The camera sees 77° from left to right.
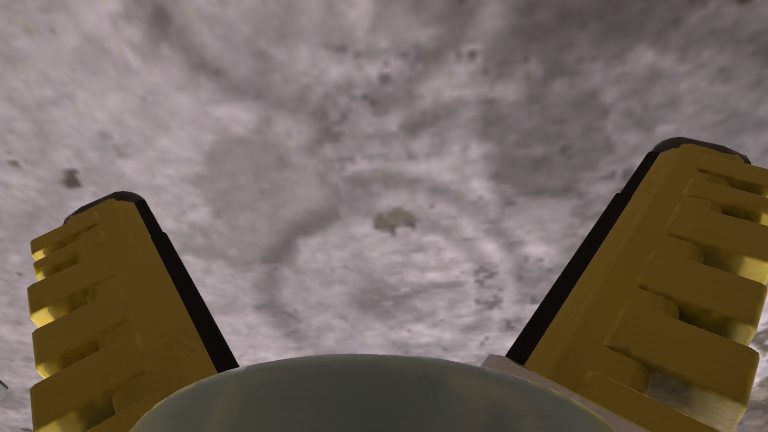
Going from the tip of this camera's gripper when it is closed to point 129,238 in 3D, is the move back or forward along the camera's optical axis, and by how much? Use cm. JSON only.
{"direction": "back", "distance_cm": 2.1}

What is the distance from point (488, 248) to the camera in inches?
31.12

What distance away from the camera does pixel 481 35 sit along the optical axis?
578 millimetres

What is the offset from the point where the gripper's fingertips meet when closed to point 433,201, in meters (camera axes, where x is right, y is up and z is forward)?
(0.074, 0.023, 0.616)

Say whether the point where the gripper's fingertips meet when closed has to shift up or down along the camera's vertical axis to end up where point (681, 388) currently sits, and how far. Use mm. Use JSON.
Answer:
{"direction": "down", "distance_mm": 21}

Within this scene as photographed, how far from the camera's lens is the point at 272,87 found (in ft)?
2.06

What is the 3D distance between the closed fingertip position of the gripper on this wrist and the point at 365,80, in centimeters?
53.0

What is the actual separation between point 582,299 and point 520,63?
58.2 cm

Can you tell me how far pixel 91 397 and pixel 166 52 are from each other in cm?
62.9

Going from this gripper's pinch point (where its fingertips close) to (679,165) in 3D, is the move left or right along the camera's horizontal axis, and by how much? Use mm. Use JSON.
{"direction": "right", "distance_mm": 55}

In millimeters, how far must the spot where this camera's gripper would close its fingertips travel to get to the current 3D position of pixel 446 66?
526

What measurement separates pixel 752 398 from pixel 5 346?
158.8 centimetres

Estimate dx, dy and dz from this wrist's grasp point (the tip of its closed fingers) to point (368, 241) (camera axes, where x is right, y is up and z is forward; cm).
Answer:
(-2.7, -4.1, 67.2)

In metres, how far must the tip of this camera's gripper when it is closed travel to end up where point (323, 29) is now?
0.52

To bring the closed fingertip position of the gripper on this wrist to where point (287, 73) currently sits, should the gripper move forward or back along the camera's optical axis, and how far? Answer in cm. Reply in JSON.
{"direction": "forward", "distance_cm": 49.8}

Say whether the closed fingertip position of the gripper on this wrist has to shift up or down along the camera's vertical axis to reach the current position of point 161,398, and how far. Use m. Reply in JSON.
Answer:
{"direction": "down", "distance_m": 0.025}

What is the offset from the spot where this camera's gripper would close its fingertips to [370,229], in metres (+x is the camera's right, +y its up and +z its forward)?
(-0.023, -0.021, 0.655)

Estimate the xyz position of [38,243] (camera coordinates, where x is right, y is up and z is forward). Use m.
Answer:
(-0.072, -0.006, 0.100)

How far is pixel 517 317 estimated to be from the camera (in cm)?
89.5

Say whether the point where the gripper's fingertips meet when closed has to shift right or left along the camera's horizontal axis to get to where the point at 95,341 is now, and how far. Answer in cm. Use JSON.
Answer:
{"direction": "left", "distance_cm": 4.8}
